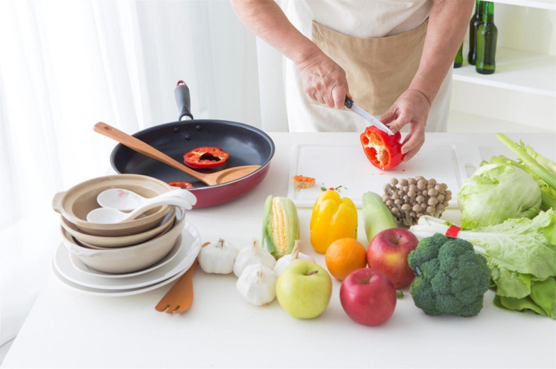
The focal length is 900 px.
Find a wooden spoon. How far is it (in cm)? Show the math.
Pixel: (172, 162)
Endpoints: (94, 128), (244, 176)
Span in pixels = sqrt((244 - 94)**2 + (176 - 128)**2) = 157 px
Actual span ~ 26.7 cm
Depth = focal length * actual span / span in pixels = 900 * 26.7 / 157 = 153.1 cm
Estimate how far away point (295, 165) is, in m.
1.616
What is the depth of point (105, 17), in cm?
208.2
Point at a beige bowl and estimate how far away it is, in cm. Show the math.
Pixel: (130, 252)
Endpoints: (80, 259), (178, 235)
Span in pixels = sqrt((178 - 80)**2 + (259 - 235)**2) = 101 px
Actual span ~ 14.1 cm
Depth = focal length * actual span / span in pixels = 900 * 14.1 / 101 = 125.6 cm
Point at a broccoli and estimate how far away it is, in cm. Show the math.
Pixel: (448, 276)
Endpoints: (419, 241), (478, 313)
Span in pixels = sqrt((478 - 419)**2 + (313 - 241)**2) = 93 px
Actual span ~ 12.4 cm
Depth = focal length * actual span / span in pixels = 900 * 12.4 / 93 = 120.0 cm
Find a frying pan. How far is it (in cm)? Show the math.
Pixel: (192, 139)
Endpoints: (115, 146), (271, 158)
Span in pixels = sqrt((271 - 115)**2 + (158 - 146)**2) = 156 px
Actual span ~ 28.2 cm
Depth = focal length * actual span / span in pixels = 900 * 28.2 / 156 = 162.7 cm
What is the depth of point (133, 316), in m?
1.250
